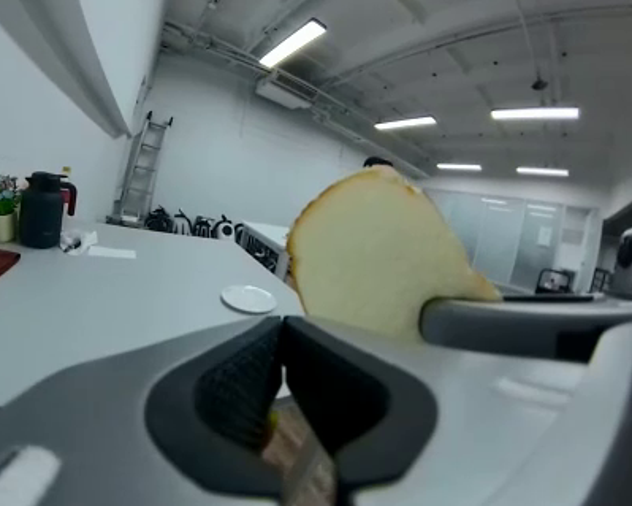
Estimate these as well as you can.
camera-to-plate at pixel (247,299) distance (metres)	0.6
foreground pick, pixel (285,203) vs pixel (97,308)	pixel (97,308)
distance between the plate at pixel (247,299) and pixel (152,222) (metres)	2.7
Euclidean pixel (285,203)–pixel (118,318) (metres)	4.2
